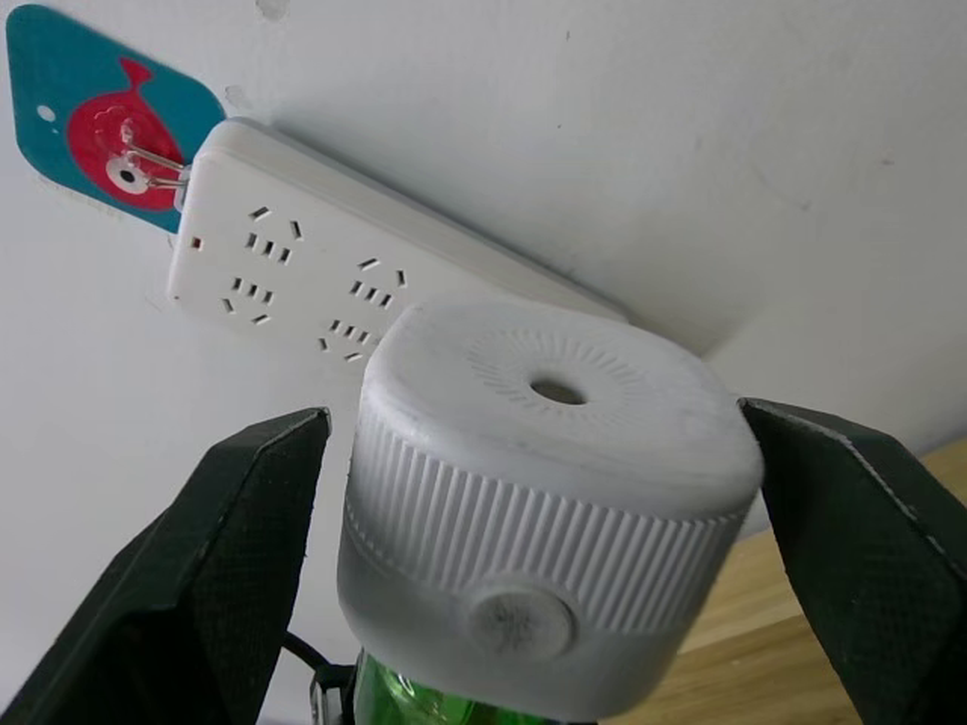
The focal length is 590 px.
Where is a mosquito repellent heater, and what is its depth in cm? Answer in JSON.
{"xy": [547, 487], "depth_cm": 6.7}
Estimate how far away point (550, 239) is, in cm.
24.4
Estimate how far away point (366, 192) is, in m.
0.206
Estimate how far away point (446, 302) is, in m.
0.109
